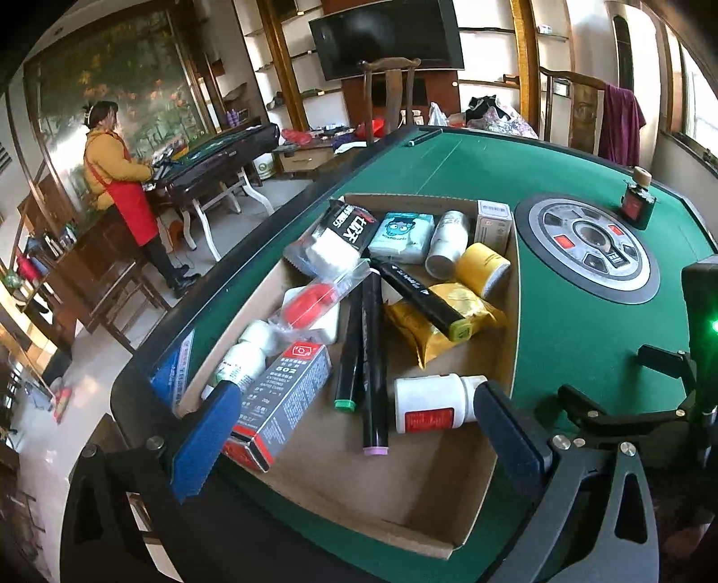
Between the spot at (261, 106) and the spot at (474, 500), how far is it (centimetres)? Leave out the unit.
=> 350.5
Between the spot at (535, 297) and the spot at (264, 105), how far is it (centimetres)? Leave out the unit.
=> 319.4
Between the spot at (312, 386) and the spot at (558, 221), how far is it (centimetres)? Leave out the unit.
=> 35.0
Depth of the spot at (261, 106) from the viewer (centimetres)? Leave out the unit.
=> 244.4
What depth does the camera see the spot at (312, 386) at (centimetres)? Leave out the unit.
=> 17.1
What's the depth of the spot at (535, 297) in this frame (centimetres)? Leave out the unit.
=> 21.6
